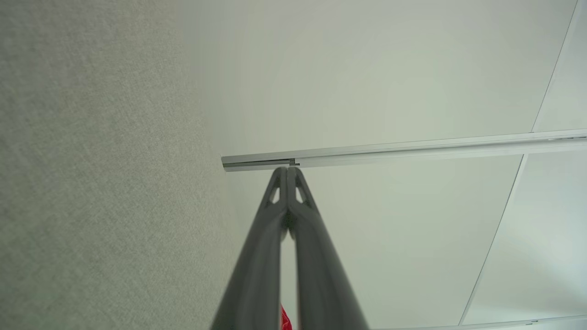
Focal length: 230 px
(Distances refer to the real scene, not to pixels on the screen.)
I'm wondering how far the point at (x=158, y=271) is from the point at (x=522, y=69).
approx. 36.5 inches
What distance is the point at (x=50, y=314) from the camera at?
approx. 4.9 inches
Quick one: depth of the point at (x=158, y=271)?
approx. 8.4 inches
